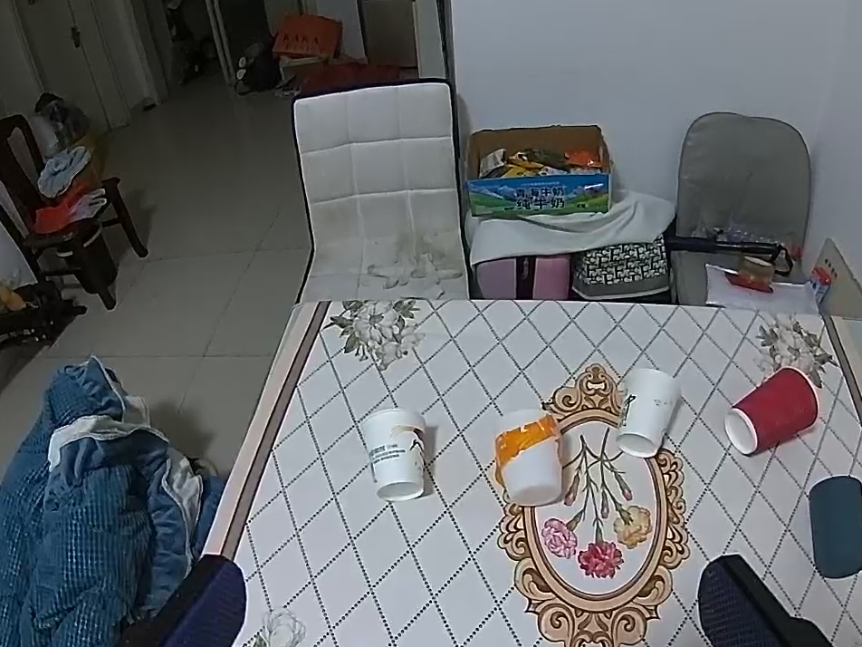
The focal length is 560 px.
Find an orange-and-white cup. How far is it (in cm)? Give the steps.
Pixel: (528, 456)
Opposite edges: (525, 412), (531, 506)
Span in pixels = sqrt((531 - 525)^2 + (506 - 412)^2) = 94 px
Actual span ≈ 10.3 cm
Distance from the camera = focal length * actual span / span in pixels = 560 * 10.3 / 94 = 61.4 cm
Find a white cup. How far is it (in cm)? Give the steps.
Pixel: (647, 412)
Opposite edges: (643, 458), (655, 370)
Span in pixels = sqrt((655 - 643)^2 + (458 - 370)^2) = 89 px
Actual span ≈ 10.6 cm
Distance from the camera = focal length * actual span / span in pixels = 560 * 10.6 / 89 = 66.7 cm
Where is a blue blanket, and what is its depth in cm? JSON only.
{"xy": [38, 551], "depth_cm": 81.7}
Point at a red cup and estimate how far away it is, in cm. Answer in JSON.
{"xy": [772, 410], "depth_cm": 60.4}
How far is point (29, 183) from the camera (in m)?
1.75
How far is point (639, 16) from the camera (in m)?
1.06
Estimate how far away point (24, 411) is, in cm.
167.8
